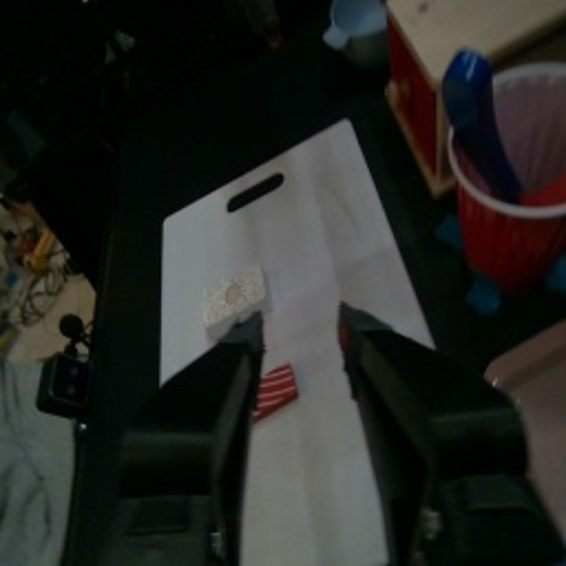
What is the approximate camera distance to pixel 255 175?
48.5cm

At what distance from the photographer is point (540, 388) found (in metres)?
0.265

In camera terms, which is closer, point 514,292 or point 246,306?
point 514,292

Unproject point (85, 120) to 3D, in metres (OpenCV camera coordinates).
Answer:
(-0.385, -0.233, 0.663)

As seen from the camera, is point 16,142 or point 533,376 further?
point 16,142

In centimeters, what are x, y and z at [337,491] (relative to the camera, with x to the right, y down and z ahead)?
(4.2, 12.8, 28.0)

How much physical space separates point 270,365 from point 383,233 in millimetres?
161

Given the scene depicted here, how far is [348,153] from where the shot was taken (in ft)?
1.463

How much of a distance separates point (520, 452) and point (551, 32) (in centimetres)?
35.9

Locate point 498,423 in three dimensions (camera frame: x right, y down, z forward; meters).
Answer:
(0.045, 0.022, 0.072)

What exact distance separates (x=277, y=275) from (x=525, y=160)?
248 mm

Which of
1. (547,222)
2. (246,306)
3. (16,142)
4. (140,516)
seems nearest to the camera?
(140,516)

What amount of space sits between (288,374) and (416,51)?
10.61 inches

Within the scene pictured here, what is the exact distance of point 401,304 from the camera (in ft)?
1.097

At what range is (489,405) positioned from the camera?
0.243 ft

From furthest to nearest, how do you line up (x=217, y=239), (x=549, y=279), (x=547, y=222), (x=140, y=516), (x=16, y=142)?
(x=16, y=142)
(x=217, y=239)
(x=549, y=279)
(x=547, y=222)
(x=140, y=516)

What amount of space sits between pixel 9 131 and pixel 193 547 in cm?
75.9

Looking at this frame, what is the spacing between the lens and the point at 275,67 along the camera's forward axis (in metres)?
0.595

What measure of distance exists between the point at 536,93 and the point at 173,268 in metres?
0.402

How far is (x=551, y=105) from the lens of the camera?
26.9 cm

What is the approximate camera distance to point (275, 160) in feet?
1.594

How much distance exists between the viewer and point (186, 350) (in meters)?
0.389

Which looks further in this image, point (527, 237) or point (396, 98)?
point (396, 98)
